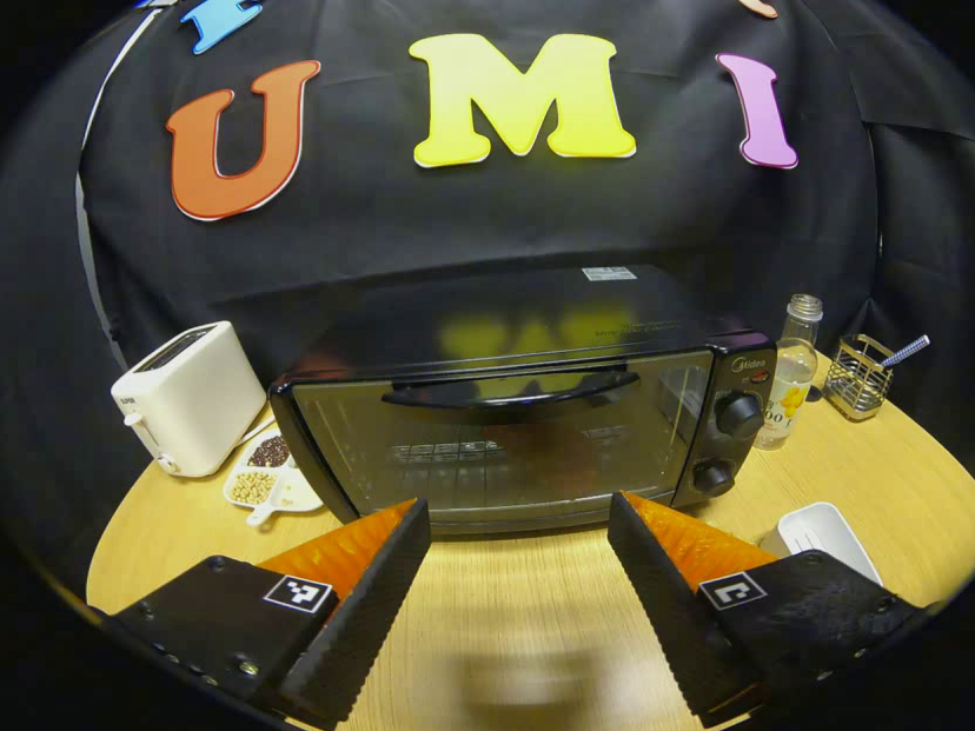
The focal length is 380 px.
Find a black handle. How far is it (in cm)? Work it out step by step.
Pixel: (597, 390)
Opposite edges: (386, 401), (631, 386)
Span in the image = sqrt((631 - 386)^2 + (401 - 386)^2) = 245 px
True span ≈ 12.7 cm
Distance = focal length * true span / span in the image = 380 * 12.7 / 245 = 19.7 cm
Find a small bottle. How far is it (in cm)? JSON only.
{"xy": [795, 366], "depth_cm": 28.5}
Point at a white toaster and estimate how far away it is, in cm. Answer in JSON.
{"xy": [204, 413], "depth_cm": 31.3}
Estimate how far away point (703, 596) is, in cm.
6.4
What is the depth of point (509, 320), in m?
0.244
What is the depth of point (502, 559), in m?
0.252
